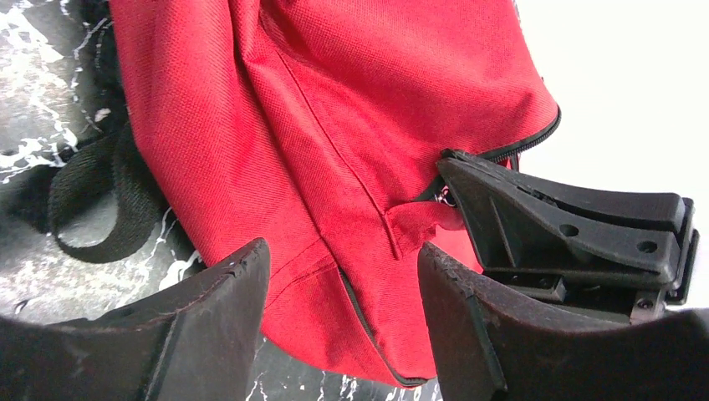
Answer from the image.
**You're trying to reach the black zipper at pixel (410, 382). Move left or right? Tell me briefly.**
My answer: right.

**Along the gripper's pointing direction, how far is the fingertip plane from the red bag fabric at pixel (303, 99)? Tell me briefly.**
About 7.5 cm.

**Could you tell me how far to the left or right the red bag fabric is from the fingers? Tell me briefly.**
From here, 2.0 cm left.

**Please report the distance between the lens and the black zipper at pixel (410, 382). Tell me briefly.**
Depth: 27.6 cm.

